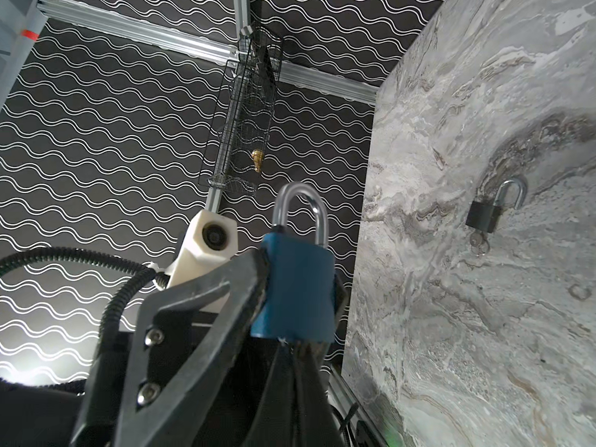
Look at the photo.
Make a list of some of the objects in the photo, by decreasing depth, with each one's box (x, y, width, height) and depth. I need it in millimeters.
- black wire basket: [198, 25, 84, 171], 715 mm
- black padlock: [465, 177, 62, 56], 287 mm

